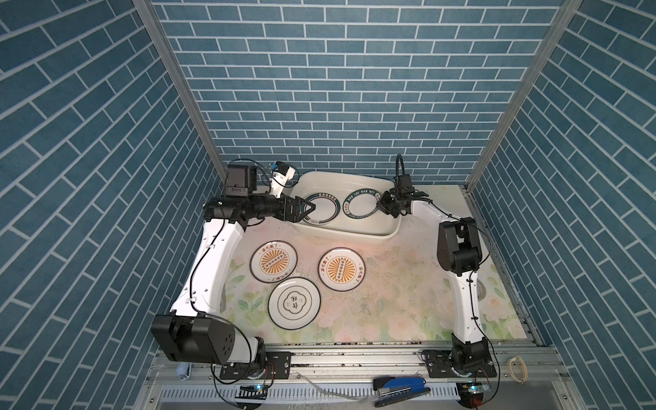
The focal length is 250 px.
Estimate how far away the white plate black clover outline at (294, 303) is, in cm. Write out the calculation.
Edge pixels: (267, 303), (320, 303)
Real size ≈ 18.3 cm
Apparent size = 320 − 267 = 53 px
Distance from the camera = focal length × real size ÷ apparent size = 250 × 18.3 ÷ 53 = 86.3 cm
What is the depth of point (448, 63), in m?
0.841
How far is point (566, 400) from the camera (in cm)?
70.5
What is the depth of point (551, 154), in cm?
79.3
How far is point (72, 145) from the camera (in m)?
0.525
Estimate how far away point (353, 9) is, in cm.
72.5
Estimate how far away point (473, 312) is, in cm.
65.0
